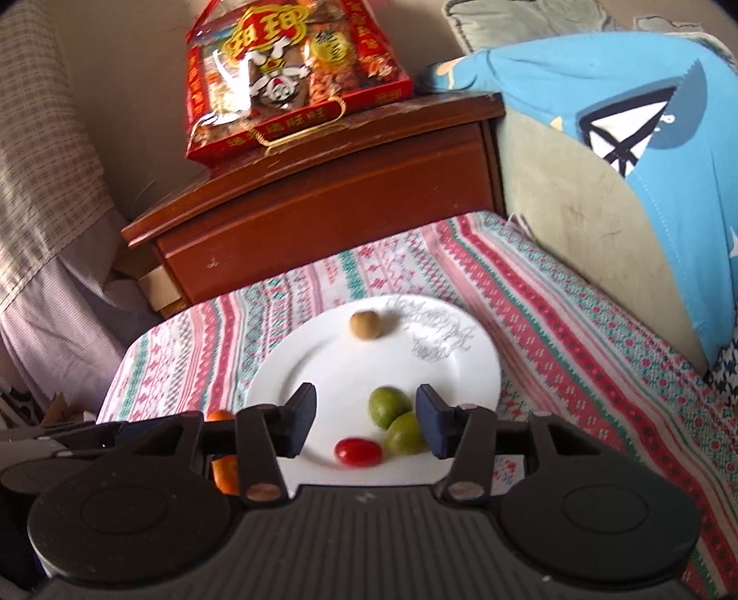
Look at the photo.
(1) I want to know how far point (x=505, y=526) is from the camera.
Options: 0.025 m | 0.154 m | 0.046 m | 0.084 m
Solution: 0.046 m
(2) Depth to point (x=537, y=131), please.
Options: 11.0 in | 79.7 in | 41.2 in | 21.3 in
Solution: 11.0 in
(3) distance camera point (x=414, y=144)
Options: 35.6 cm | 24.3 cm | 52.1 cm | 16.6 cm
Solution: 35.6 cm
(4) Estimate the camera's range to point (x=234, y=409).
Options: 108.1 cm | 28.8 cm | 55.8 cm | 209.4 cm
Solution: 28.8 cm
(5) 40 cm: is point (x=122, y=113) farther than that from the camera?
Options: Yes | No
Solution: Yes
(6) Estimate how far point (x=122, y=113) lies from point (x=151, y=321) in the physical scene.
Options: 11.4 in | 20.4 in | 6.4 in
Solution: 20.4 in
